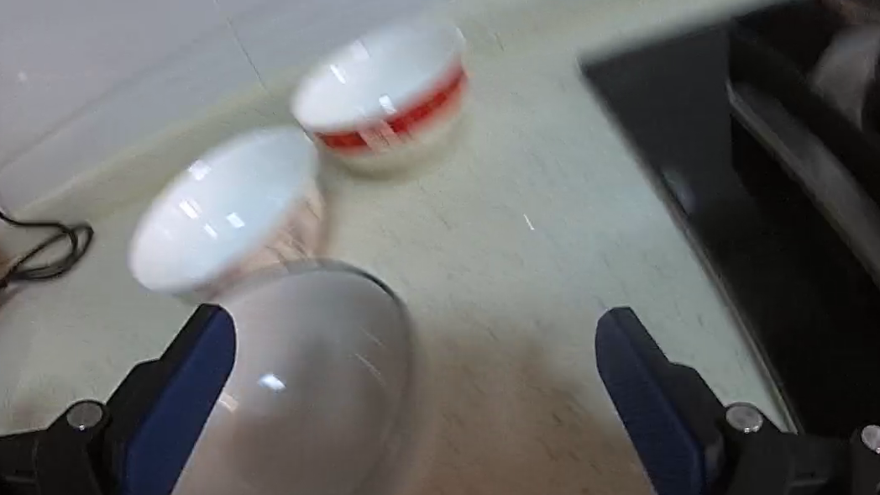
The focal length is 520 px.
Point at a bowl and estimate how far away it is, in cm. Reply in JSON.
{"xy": [381, 81], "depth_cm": 33.6}
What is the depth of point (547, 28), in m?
0.381
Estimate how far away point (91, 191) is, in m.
0.445
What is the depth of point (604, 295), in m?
0.197
